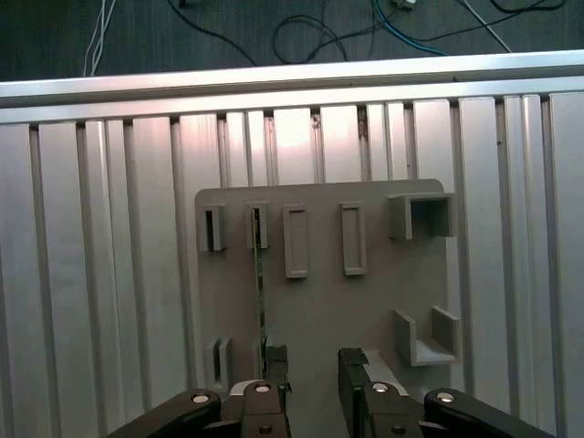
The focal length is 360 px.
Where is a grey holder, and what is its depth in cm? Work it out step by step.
Location: (439, 349)
Edges: (394, 339), (459, 333)
Apparent size = √((459 − 394)² + (339 − 333)²) = 65 px
Physical size ≈ 4.9 cm
Distance from the camera = focal length × physical size ÷ apparent size = 360 × 4.9 ÷ 65 = 27.1 cm
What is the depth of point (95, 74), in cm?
113.0
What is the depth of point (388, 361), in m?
0.301
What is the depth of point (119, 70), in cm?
112.7
